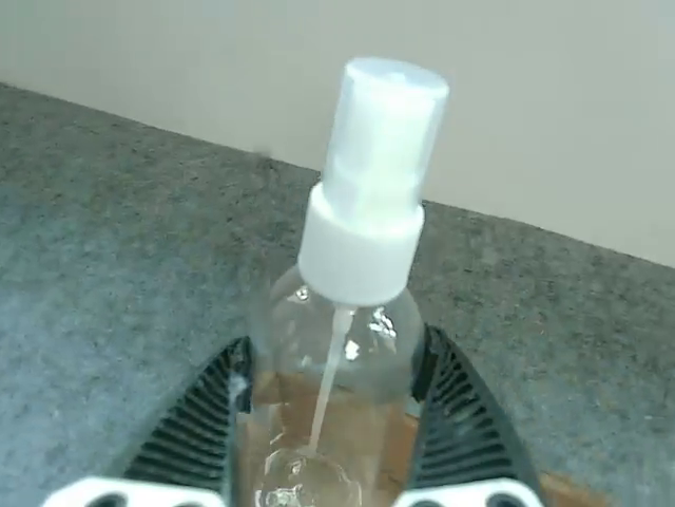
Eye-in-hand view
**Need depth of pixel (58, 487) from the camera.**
17 centimeters

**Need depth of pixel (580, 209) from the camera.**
26 centimeters

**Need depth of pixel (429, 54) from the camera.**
24 centimeters

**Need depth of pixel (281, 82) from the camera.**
28 centimeters

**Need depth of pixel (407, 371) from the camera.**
11 centimeters

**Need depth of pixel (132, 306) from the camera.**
23 centimeters

